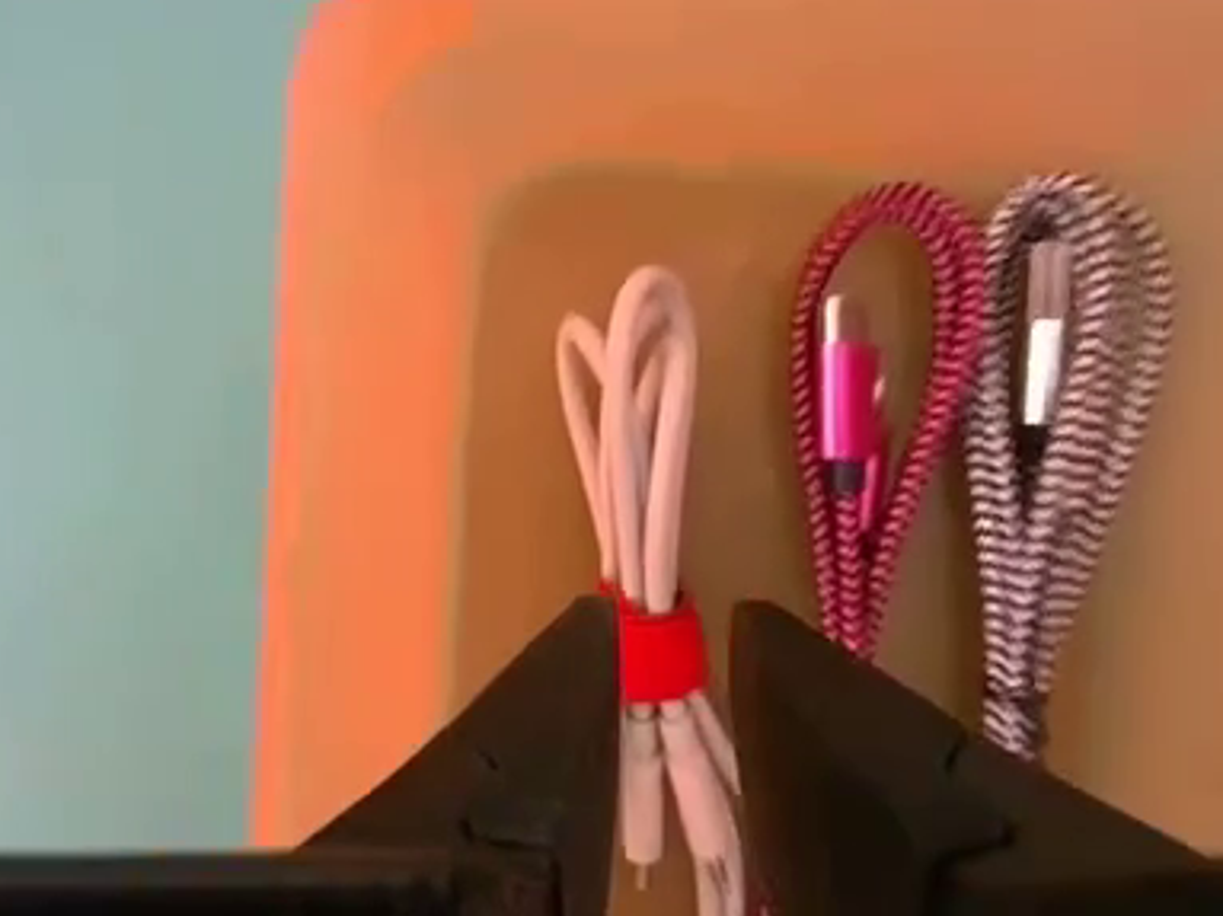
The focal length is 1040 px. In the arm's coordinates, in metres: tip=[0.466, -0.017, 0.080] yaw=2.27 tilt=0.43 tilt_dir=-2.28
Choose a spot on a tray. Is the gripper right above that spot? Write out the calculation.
Tray: at (381, 355)
Where the gripper would land: (676, 603)
Error right in the picture ≈ -0.052 m
Error up in the picture ≈ 0.044 m
Picture right, in the arm's axes = (cos(yaw), sin(yaw)) = (cos(2.27), sin(2.27)) = (-0.644, 0.765)
Picture up, in the arm's axes = (-sin(yaw), cos(yaw)) = (-0.765, -0.644)
Move = error right × picture right + error up × picture up = -0.052 × (-0.644, 0.765) + 0.044 × (-0.765, -0.644) = (0.000, -0.068) m
Target = tip + move = (0.466, -0.017) + (0.000, -0.068) = (0.466, -0.085) m
Distance to move = √(0.000² + (-0.068)²) = 0.068 m
Lined up (within 0.02 m)? 0.068 ≥ 0.02, so no
